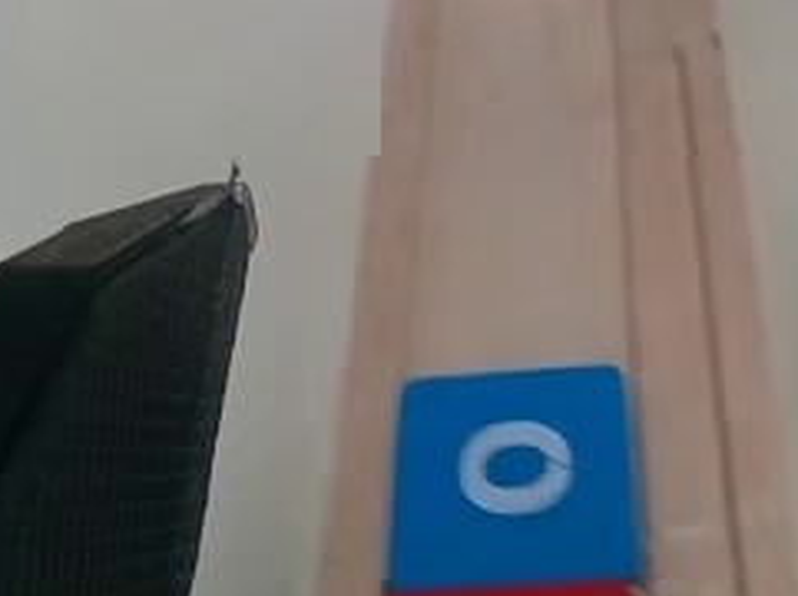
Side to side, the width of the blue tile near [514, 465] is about 30mm.
